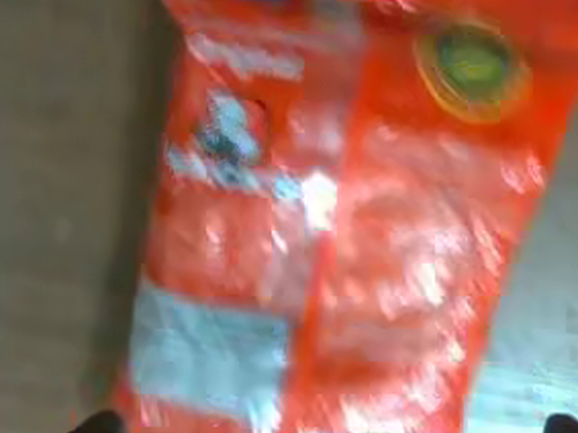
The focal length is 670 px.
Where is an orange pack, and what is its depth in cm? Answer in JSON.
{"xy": [389, 39], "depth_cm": 15.5}
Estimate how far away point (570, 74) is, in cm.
17.0
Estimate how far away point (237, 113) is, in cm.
15.5
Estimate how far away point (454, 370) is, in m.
0.185
